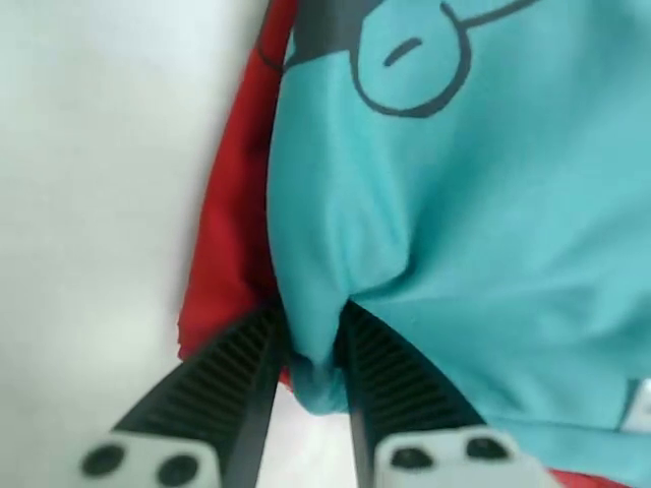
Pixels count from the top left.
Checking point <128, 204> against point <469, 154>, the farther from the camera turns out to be point <128, 204>.
